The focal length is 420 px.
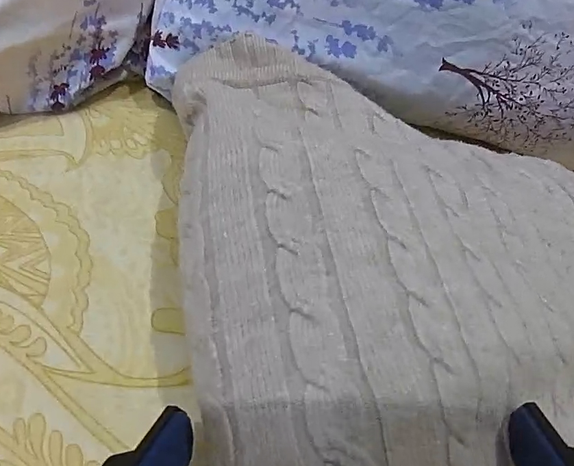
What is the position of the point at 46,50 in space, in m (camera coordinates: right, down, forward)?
(-0.122, -0.095, 0.172)

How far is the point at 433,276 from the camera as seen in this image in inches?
5.05

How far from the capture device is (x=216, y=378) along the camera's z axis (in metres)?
0.099

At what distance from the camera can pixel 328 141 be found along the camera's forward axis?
15.7 centimetres

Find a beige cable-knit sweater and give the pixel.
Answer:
[395,291]

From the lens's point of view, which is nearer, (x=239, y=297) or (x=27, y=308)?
(x=239, y=297)

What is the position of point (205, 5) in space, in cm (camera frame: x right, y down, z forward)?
(-4.3, -11.2, 18.3)

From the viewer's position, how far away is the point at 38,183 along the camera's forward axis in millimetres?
166

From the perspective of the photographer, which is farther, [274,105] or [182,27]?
[182,27]

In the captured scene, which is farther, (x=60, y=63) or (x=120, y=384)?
(x=60, y=63)

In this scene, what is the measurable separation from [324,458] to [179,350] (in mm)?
71

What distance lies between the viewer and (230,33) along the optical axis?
0.617 feet

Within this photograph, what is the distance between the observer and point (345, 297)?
0.116 m

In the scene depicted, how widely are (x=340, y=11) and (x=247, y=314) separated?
15.7cm

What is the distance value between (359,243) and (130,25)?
17.3 cm

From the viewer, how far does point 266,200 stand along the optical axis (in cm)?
13.3

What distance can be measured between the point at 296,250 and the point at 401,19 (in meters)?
0.146

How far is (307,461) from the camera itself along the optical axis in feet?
0.290
